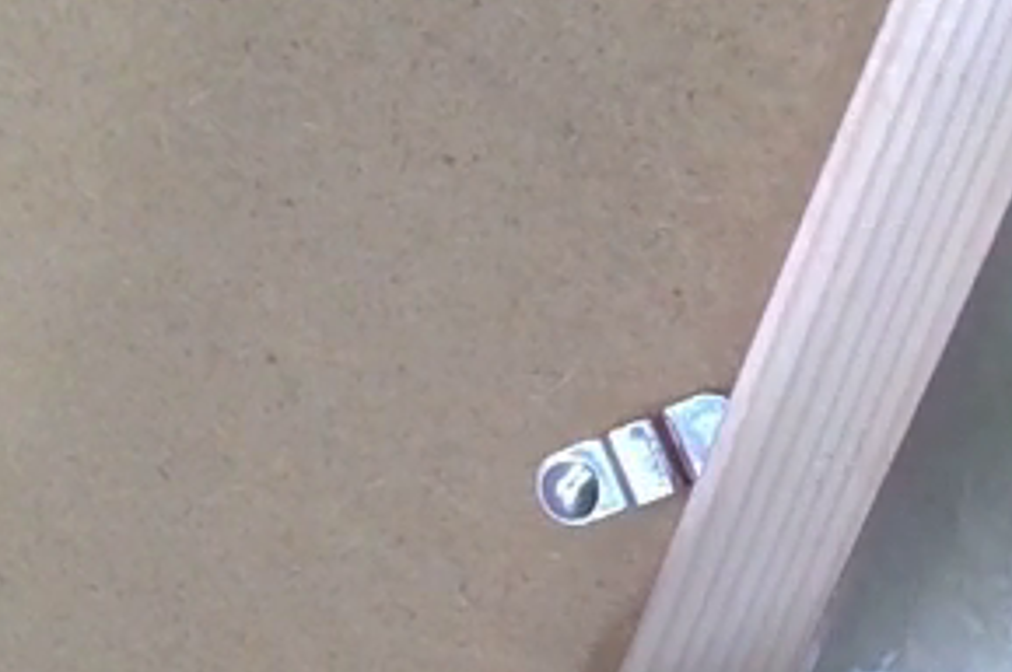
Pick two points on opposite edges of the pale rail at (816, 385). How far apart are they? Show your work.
Physical size ~ 1.7 cm
Endpoints: (745, 354), (909, 425)
Size in the image = sqrt((909 - 745)**2 + (425 - 354)**2) = 179 px
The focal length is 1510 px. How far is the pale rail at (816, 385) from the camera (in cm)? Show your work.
Depth = focal length * physical size / size in the image = 1510 * 1.7 / 179 = 14.3 cm
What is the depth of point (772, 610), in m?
0.15
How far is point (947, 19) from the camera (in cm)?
13.6
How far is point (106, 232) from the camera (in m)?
0.19
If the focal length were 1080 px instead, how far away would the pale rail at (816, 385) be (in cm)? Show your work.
Depth = focal length * physical size / size in the image = 1080 * 1.7 / 179 = 10.3 cm
